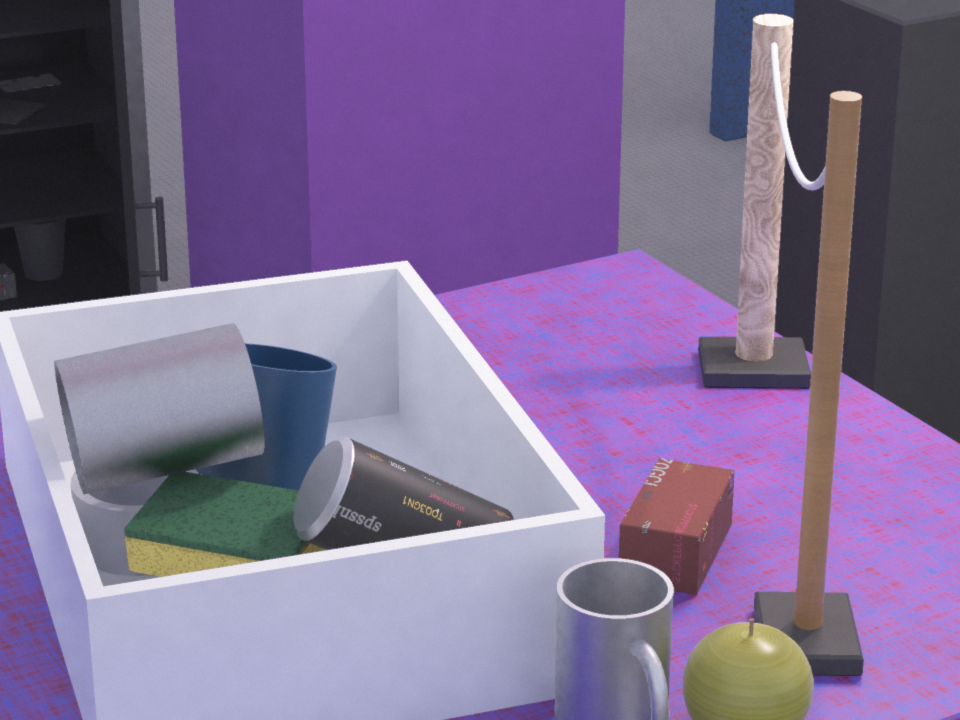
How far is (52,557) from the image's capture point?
138.8cm

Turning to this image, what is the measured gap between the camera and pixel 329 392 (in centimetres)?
149.5

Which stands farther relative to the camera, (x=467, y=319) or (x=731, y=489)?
(x=467, y=319)

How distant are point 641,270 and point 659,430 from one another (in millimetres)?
302

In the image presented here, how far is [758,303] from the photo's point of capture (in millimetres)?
1735

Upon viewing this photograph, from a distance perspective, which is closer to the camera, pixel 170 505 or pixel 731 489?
pixel 170 505

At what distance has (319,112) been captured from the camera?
8.311ft

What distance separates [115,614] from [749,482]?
0.535m

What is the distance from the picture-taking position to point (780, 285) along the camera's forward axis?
299.0cm

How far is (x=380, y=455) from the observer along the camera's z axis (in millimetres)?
1349

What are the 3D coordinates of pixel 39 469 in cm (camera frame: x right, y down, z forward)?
(-26.8, 6.7, 139.2)

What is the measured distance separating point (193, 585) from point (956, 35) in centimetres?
170.1

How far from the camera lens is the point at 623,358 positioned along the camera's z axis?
1.795 m

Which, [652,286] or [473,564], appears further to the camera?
[652,286]

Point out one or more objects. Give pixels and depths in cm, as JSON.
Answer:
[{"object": "mug", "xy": [160, 407], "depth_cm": 137.0}]

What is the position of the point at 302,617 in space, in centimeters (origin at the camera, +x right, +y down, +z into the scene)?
(-10.0, 14.5, 128.4)

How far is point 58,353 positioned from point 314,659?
0.399 meters

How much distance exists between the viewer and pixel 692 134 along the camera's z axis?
14.557 ft
